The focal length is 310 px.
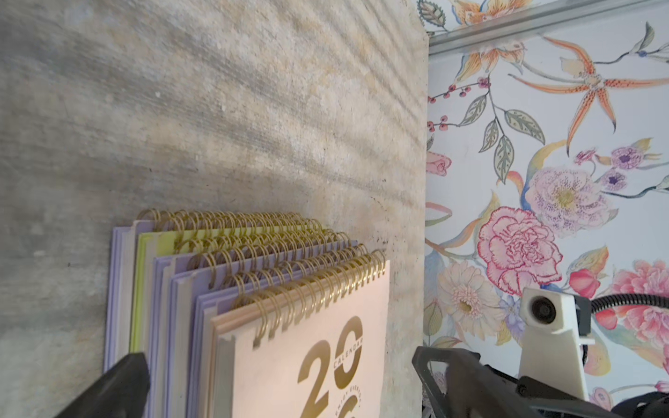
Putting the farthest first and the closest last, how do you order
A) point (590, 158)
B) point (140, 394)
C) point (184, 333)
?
point (590, 158), point (184, 333), point (140, 394)

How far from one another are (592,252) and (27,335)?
2.428 ft

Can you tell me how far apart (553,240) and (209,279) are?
66.7 cm

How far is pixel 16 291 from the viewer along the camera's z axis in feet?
0.358

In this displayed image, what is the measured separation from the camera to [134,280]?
134 mm

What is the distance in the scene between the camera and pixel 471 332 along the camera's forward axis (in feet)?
2.203

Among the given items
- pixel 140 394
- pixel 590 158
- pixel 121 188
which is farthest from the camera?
pixel 590 158

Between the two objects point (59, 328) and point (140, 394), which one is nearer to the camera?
point (140, 394)

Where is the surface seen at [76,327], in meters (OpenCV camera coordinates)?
(-0.113, 0.049, 0.128)

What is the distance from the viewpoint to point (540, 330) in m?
0.293

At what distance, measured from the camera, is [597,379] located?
0.580 m

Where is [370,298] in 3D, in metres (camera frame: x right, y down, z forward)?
(0.021, 0.052, 0.205)

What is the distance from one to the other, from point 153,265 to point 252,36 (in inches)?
6.62

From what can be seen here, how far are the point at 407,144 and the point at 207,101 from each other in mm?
417

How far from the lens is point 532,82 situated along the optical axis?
65.9cm

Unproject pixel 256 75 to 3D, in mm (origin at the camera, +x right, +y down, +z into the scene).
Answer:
(-58, -93, 224)

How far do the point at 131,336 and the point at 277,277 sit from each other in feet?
0.228

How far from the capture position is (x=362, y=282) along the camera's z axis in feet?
0.632

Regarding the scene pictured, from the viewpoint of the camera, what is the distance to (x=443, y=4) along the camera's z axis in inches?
24.79

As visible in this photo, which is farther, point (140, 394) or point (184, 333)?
point (184, 333)

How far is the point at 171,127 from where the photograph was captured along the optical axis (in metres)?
0.165

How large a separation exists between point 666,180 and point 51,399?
788 millimetres
